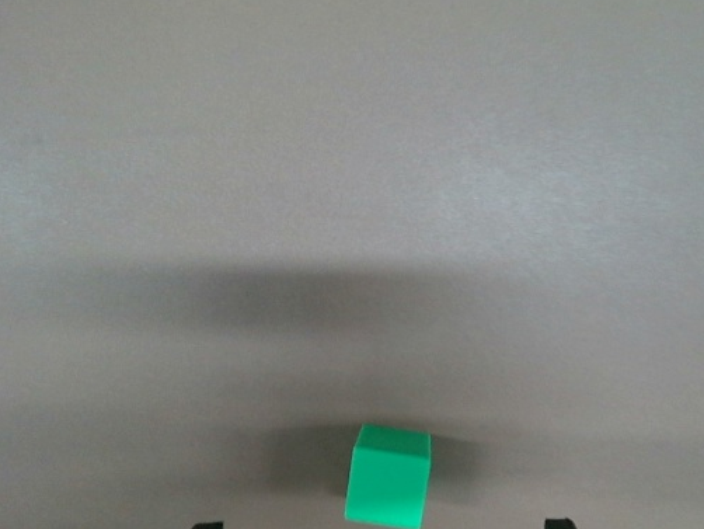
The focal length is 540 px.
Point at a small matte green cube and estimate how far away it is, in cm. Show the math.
Location: (391, 456)
Endpoints: (382, 524), (396, 428)
Size in pixels = sqrt((396 - 382)**2 + (524 - 428)**2) = 97 px
Real size ~ 4.6 cm
Depth = focal length * real size / size in pixels = 540 * 4.6 / 97 = 25.6 cm
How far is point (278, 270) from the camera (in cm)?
26.4
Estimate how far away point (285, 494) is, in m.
0.28
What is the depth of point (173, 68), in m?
0.25
